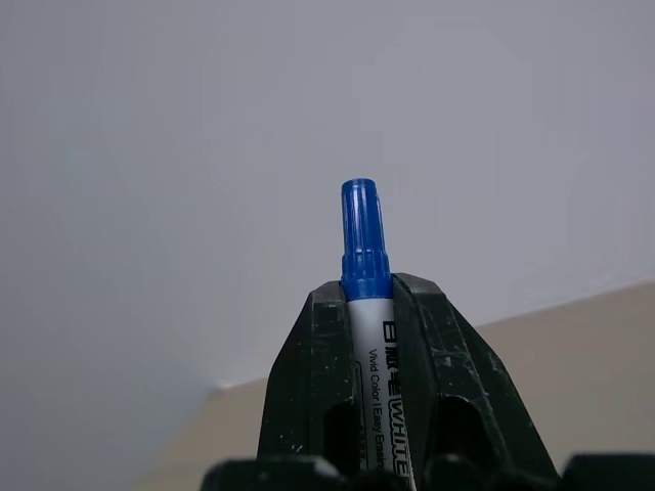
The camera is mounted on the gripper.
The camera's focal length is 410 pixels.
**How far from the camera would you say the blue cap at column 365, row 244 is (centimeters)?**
Around 9.8 centimetres.

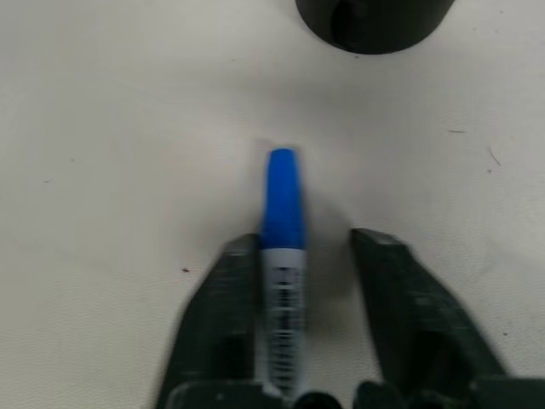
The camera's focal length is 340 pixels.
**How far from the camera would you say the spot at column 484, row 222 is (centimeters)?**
Around 10.5 centimetres.

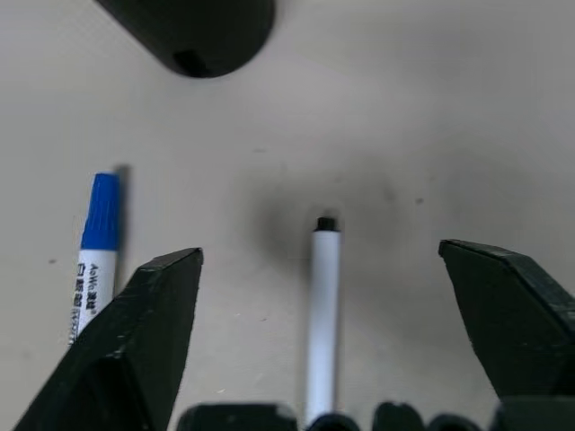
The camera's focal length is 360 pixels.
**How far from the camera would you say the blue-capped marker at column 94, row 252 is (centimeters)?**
Around 14.0 centimetres.

